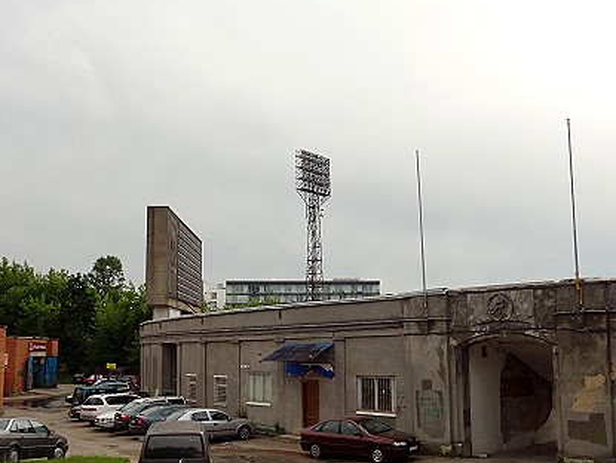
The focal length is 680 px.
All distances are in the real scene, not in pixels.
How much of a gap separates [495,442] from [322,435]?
20.9 ft

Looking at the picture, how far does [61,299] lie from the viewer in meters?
79.6

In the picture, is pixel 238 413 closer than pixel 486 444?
No

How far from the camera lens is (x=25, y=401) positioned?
177ft

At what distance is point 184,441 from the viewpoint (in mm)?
15653

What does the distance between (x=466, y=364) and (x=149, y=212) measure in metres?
30.2

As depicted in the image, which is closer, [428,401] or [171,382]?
[428,401]

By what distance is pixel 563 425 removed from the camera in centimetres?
2044

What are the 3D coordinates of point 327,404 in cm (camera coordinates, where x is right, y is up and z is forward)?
(81, -722, 2797)

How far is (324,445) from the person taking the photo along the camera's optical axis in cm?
2338

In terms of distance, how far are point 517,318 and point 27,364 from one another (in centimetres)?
5616

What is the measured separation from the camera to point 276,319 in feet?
103

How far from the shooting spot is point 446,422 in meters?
23.0

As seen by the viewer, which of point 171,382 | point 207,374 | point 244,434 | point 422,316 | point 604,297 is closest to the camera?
point 604,297

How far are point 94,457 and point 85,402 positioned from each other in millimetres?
19091

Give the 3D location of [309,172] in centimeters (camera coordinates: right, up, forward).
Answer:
(21, 608, 7174)

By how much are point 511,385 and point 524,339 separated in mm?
3897

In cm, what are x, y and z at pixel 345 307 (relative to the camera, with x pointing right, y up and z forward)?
(153, -314, 2764)

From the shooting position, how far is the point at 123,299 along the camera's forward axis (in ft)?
223

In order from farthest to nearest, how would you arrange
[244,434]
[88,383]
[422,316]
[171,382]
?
[88,383] → [171,382] → [244,434] → [422,316]

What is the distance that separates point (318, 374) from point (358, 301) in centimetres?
392

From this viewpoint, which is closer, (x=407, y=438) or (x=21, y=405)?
(x=407, y=438)

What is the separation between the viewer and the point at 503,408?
24.7 meters
